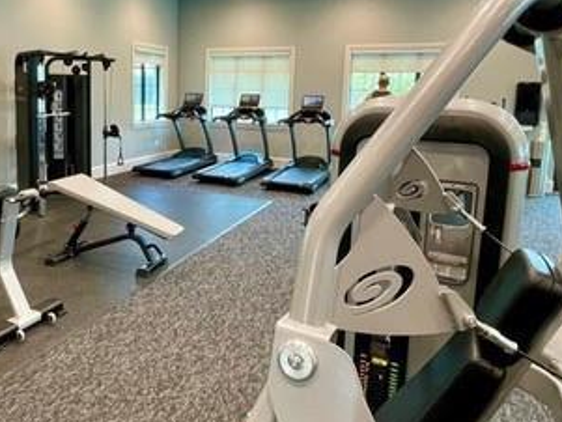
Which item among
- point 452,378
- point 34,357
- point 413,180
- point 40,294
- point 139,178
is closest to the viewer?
point 452,378

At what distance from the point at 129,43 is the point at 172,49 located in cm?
147

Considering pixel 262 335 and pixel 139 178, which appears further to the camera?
pixel 139 178

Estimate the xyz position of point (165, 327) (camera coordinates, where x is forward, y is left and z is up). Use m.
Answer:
(3.11, 0.74, -0.71)

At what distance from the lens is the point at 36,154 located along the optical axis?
553 cm

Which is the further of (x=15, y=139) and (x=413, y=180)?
(x=15, y=139)

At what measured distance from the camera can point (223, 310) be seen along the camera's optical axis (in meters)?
3.40

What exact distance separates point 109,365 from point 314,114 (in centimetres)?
599

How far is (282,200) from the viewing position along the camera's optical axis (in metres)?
6.76

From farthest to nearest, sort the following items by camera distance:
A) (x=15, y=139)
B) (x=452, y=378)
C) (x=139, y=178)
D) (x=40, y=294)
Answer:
1. (x=139, y=178)
2. (x=15, y=139)
3. (x=40, y=294)
4. (x=452, y=378)

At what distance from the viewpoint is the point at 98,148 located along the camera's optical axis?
751 centimetres

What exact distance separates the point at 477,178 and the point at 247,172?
6337 mm

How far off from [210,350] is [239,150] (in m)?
6.93

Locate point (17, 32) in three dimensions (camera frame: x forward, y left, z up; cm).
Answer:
(557, 325, 219)

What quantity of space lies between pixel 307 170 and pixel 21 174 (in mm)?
4325

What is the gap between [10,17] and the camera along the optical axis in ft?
17.8

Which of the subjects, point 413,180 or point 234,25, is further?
point 234,25

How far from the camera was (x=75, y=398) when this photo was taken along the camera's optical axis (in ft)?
7.76

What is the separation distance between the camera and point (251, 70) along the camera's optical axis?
9.15 m

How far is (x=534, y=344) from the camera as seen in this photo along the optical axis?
119cm

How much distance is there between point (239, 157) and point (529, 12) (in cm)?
797

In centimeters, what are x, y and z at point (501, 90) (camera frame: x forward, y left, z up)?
(804, -319, 185)

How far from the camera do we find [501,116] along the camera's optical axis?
178 centimetres
